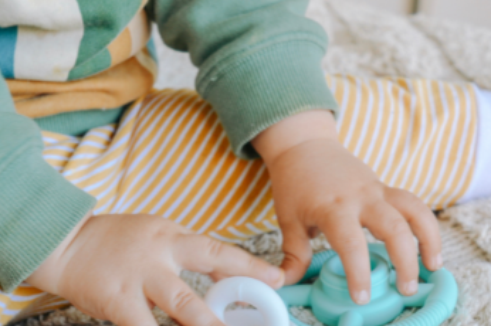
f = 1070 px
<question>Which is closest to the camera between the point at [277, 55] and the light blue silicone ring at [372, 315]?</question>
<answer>Of the point at [277, 55] and the light blue silicone ring at [372, 315], the shallower in depth is the light blue silicone ring at [372, 315].</answer>
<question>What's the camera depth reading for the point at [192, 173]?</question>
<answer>The range from the camera to the point at [192, 173] is 0.65 metres.</answer>
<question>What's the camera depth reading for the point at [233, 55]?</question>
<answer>From the viewpoint of this photo, the point at [233, 55] is 0.65 metres away.</answer>
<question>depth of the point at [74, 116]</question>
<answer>The distance from the camera to the point at [74, 116] is 0.67 metres.</answer>
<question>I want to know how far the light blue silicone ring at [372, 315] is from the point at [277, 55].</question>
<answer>Measured in 3D, the distance from the light blue silicone ring at [372, 315] to the point at [277, 55] is 0.19 metres.</answer>
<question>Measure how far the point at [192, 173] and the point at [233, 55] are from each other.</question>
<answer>The segment joining the point at [192, 173] and the point at [233, 55] has a length of 0.08 metres.</answer>
